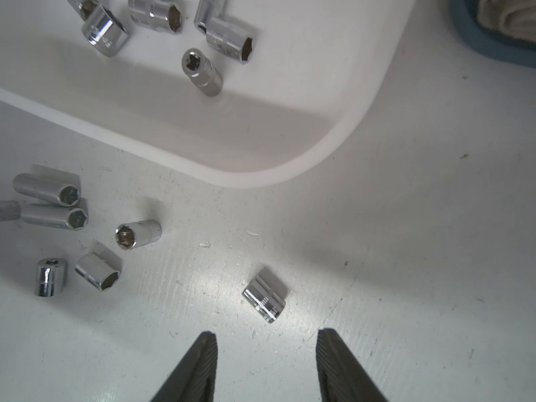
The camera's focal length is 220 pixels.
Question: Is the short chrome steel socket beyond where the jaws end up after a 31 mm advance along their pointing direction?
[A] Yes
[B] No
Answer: A

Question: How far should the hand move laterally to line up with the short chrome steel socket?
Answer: Right 7 mm

